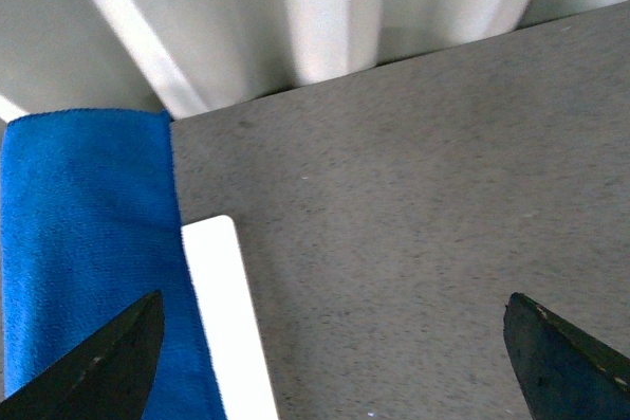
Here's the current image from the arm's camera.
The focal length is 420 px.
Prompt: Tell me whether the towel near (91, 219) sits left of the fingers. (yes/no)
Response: Yes.

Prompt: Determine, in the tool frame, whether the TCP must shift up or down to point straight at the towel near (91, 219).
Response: Down.

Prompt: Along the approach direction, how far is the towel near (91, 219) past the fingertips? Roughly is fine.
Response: 0.13 m forward.

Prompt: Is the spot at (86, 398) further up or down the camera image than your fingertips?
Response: Down.

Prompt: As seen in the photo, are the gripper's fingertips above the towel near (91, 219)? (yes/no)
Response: No.

